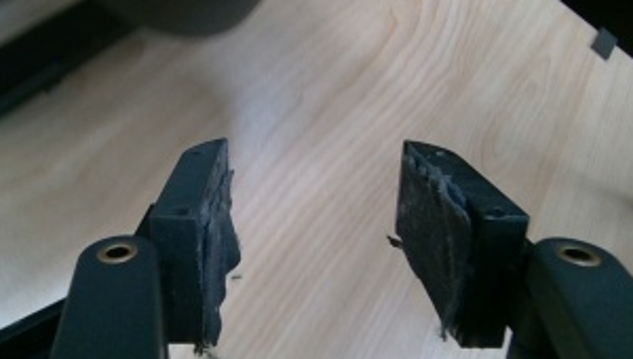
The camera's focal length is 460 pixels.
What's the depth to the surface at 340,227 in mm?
262 millimeters
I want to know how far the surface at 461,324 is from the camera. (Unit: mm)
84 millimeters
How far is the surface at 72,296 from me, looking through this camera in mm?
59 millimeters
